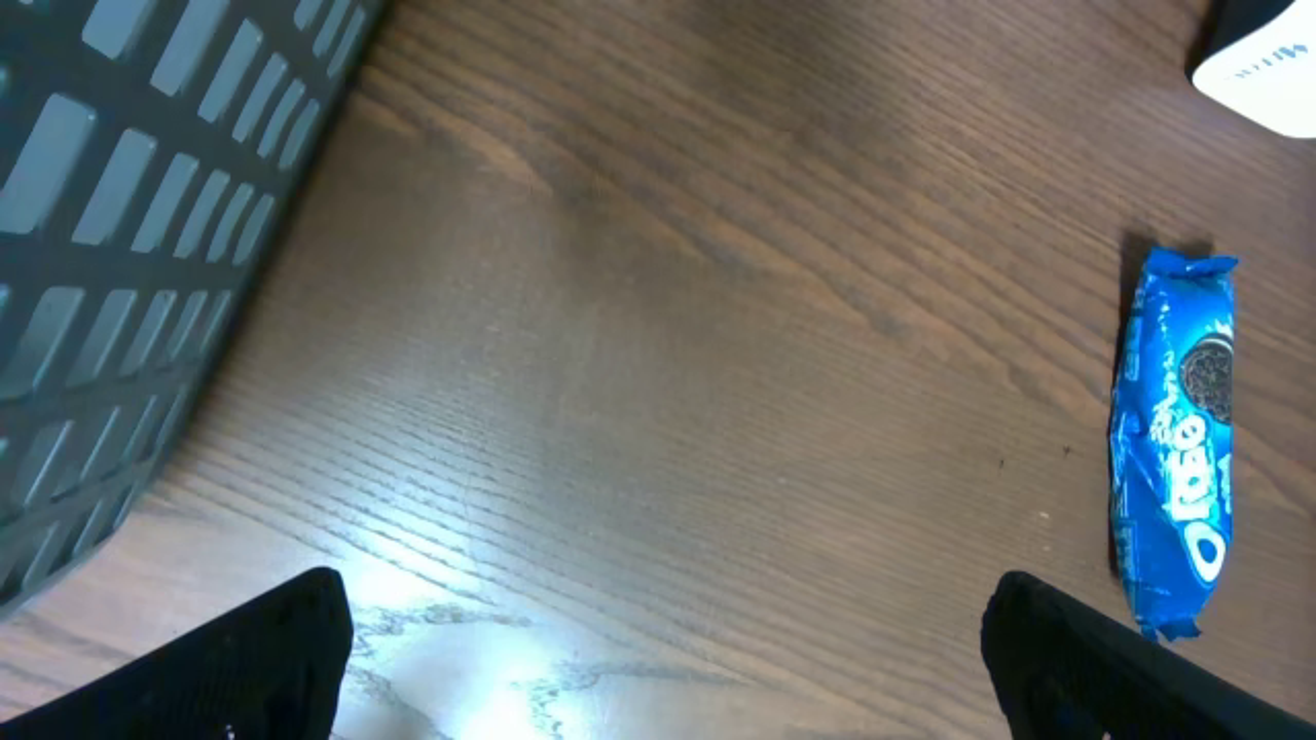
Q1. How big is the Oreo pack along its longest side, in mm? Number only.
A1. 203

